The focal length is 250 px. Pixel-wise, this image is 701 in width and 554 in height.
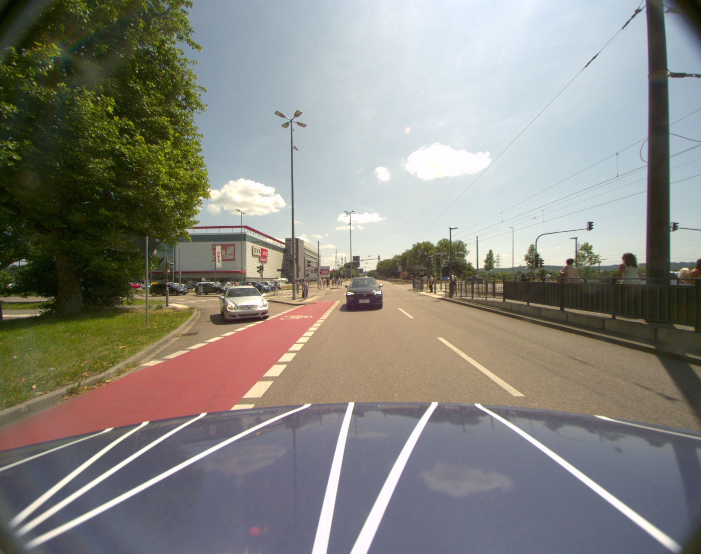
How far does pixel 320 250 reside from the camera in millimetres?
68076

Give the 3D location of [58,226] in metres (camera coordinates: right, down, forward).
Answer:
(-11.34, -2.05, 9.52)

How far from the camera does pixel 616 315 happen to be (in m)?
5.62

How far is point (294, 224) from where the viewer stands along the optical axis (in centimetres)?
1910

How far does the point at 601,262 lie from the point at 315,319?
50.2 m

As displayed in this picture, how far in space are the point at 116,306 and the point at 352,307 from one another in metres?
11.3

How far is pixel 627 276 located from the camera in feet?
20.0

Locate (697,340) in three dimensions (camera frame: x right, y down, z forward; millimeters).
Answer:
(5976, 1040, 4250)

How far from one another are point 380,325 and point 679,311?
21.8ft

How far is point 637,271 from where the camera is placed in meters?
6.02

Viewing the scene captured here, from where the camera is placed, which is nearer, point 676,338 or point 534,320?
point 676,338

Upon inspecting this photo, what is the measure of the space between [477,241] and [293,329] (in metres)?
70.0

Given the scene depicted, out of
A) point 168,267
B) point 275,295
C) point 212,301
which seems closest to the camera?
point 168,267

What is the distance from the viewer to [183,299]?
1040 inches

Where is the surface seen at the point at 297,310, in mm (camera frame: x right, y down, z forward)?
(-3078, 1718, 13839)

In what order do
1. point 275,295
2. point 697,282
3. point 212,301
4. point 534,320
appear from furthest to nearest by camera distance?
point 275,295, point 212,301, point 534,320, point 697,282

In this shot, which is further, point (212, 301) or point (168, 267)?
point (212, 301)

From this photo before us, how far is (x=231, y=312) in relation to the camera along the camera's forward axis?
9.40m

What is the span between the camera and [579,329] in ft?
20.9

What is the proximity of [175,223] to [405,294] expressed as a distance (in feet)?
58.7

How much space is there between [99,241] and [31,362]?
25.5ft

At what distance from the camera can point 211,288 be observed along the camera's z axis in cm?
3077

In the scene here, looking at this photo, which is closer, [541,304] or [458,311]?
[541,304]
